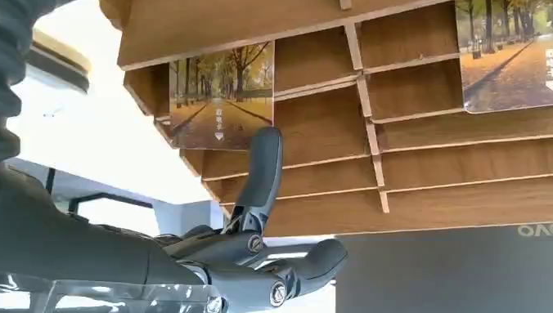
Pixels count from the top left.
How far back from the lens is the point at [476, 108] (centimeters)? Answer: 13.8 cm or so.
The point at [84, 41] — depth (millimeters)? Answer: I'd estimate 255 mm.
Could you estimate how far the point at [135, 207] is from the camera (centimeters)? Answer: Its depth is about 355.1 cm.
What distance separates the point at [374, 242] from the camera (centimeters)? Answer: Looks like 31.1 cm.
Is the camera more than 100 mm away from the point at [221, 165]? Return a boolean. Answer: true
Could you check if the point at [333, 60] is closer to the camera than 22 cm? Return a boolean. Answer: true
